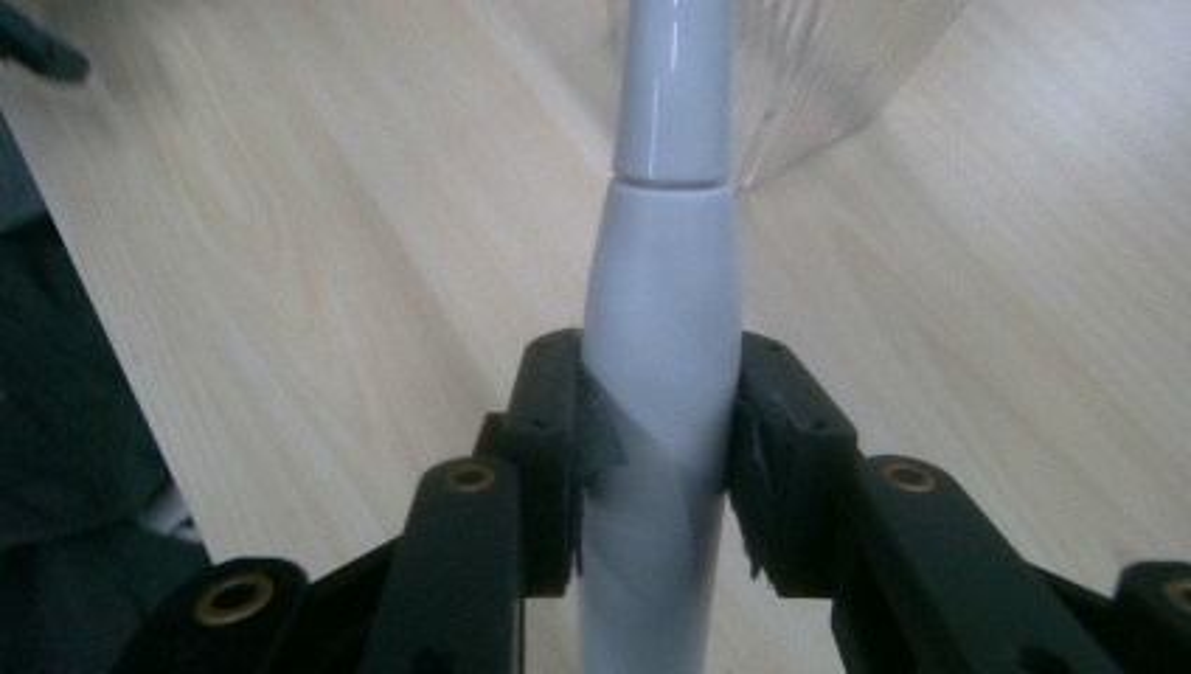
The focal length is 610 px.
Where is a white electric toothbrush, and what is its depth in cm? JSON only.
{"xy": [664, 287], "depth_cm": 8.2}
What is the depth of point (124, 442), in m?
0.285
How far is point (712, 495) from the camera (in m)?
0.092
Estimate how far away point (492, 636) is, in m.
0.048
